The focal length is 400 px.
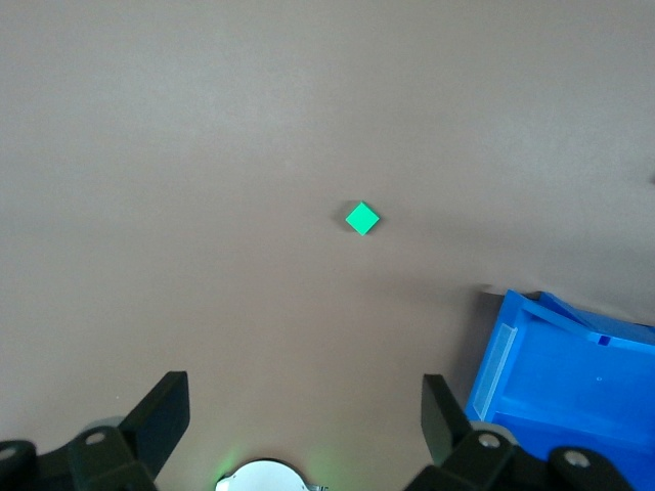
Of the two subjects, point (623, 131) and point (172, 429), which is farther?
point (623, 131)

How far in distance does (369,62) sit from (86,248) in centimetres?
51.8

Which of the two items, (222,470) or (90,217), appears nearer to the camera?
(90,217)

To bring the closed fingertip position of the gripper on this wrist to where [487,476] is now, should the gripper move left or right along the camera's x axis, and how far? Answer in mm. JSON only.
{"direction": "right", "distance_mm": 46}

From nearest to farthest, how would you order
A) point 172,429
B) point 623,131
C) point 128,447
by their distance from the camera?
point 128,447
point 172,429
point 623,131

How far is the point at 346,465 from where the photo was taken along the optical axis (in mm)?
694

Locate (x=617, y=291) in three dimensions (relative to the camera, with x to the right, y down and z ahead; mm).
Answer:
(436, 63, 597)

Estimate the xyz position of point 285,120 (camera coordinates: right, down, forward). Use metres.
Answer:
(-0.066, -0.187, 0.572)

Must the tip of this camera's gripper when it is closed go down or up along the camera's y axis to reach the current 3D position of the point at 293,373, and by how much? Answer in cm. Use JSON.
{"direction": "down", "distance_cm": 14.4}

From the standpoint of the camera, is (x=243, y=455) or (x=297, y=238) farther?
(x=243, y=455)

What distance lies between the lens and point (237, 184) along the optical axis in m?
0.60

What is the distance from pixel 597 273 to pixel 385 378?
0.36 m

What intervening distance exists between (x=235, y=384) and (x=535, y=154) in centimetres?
59.0

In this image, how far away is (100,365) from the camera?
0.67 meters

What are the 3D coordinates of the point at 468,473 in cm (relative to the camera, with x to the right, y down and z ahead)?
(3.2, 5.1, 9.1)

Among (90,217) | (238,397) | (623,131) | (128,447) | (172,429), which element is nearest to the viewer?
(128,447)

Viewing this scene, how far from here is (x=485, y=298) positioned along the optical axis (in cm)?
61.2

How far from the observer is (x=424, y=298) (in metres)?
0.62

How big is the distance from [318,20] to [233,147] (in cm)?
21.1

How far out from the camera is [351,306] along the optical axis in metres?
0.63

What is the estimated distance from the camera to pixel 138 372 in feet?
2.21

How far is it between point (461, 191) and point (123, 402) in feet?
2.18

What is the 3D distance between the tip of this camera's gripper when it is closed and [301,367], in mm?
510

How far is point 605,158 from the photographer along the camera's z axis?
557 millimetres

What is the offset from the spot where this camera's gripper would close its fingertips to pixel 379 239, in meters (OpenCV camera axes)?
(0.084, -0.077, 0.440)

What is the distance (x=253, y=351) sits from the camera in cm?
65.3

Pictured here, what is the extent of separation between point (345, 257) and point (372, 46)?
301 millimetres
